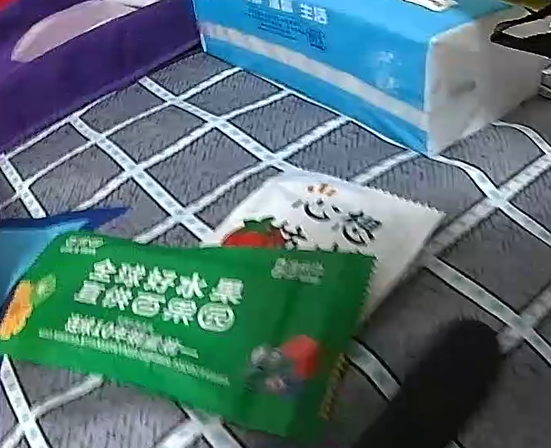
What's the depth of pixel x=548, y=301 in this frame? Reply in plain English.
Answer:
The z-distance from the camera to pixel x=548, y=301 is 14.4 cm.
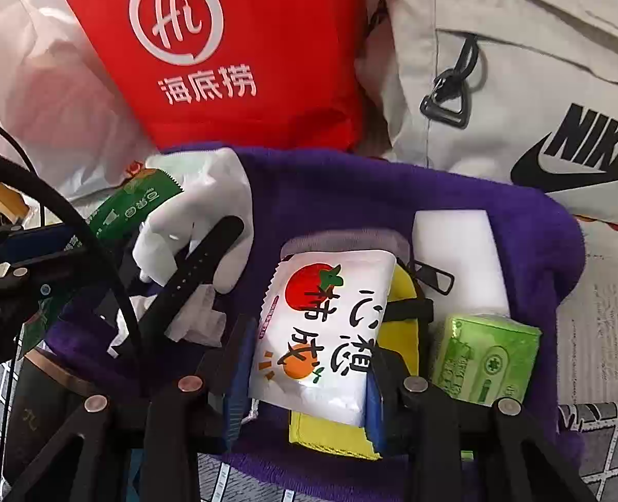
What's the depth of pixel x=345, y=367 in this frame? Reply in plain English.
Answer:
The z-distance from the camera to pixel x=345, y=367 is 9.2 cm.
